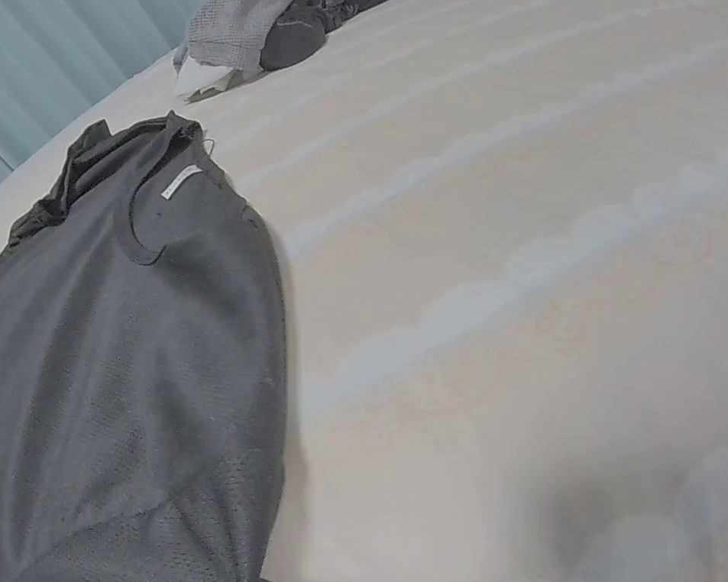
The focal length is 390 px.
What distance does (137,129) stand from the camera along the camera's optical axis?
0.347 meters

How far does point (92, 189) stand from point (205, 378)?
1.065 ft

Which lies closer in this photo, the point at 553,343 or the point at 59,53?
the point at 553,343

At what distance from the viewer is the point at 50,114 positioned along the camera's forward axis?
46.08 inches

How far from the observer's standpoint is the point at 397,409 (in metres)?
0.107

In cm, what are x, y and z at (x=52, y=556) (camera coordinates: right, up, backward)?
(-10.2, -8.8, -8.6)

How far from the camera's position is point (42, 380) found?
14.6 centimetres

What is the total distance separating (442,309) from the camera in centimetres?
12.5

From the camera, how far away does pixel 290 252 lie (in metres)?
0.168

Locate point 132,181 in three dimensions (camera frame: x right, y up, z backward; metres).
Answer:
(-0.181, 0.099, -0.290)

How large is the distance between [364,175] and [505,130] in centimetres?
6.9

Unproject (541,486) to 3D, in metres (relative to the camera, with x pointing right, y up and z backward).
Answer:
(0.043, -0.042, -0.085)

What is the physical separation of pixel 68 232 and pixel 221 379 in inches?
10.56

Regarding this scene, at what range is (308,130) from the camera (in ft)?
0.831

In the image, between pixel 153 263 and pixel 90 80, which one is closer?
pixel 153 263

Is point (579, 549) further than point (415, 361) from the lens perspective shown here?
No

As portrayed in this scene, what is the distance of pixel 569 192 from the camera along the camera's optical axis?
0.147m

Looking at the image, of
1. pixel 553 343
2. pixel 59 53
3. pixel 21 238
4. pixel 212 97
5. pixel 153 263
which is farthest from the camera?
pixel 59 53

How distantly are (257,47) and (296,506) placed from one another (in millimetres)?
410

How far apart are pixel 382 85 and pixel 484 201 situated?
15.6 cm

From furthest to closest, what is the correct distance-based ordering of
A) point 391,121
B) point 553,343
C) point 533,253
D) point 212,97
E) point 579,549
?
point 212,97, point 391,121, point 533,253, point 553,343, point 579,549

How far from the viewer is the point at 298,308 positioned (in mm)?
143

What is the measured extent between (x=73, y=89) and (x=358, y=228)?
5.325ft
